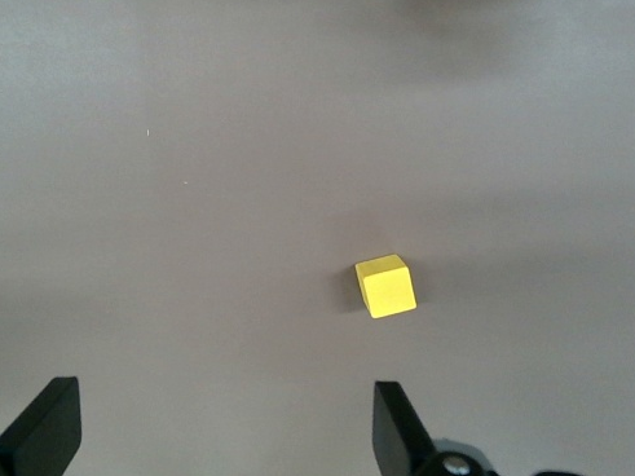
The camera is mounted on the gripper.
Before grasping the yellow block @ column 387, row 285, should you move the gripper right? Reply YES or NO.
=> YES.
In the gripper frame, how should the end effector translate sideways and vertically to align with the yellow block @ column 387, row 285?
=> 14.5cm to the right, 6.1cm down.
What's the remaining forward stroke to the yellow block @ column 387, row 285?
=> Approximately 36.4cm.
